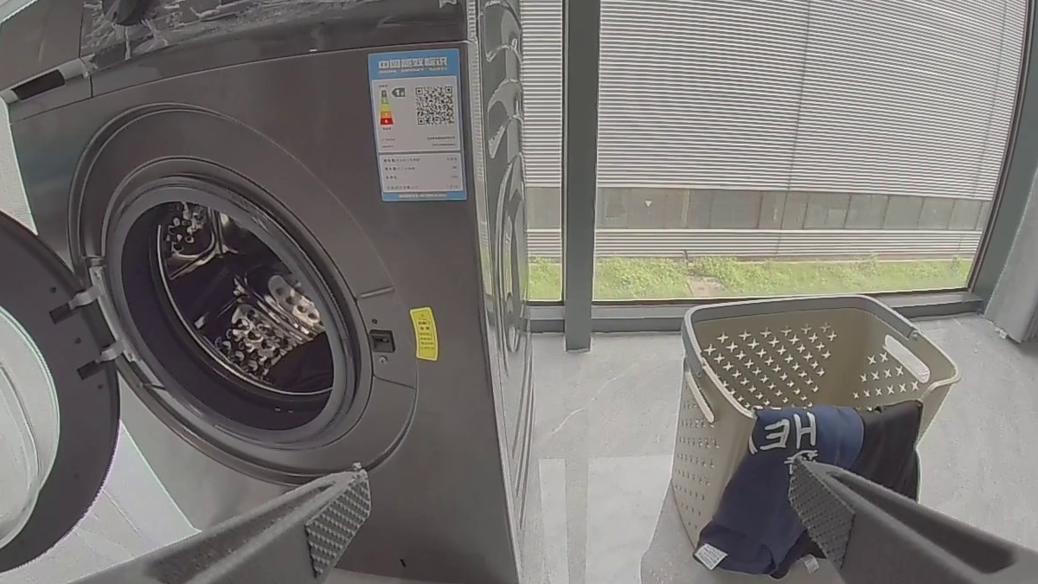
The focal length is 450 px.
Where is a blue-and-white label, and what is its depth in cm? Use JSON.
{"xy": [412, 86], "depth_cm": 29.2}
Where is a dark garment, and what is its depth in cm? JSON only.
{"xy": [752, 529], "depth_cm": 45.8}
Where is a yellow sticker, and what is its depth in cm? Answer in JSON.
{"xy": [424, 322], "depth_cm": 36.8}
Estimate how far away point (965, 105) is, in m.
1.056
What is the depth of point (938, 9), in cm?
94.2
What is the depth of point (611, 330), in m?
1.210
